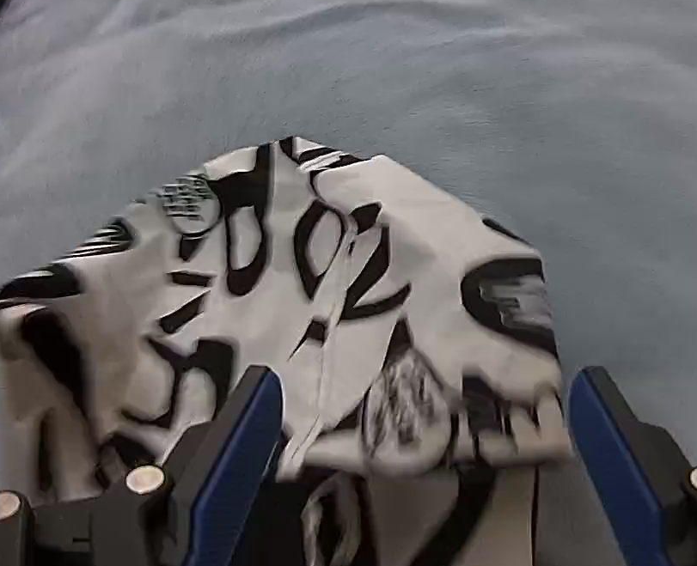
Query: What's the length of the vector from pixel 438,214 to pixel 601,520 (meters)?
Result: Approximately 0.144 meters.
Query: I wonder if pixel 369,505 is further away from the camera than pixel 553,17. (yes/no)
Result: no
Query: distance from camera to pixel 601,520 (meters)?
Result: 0.181 meters, roughly.
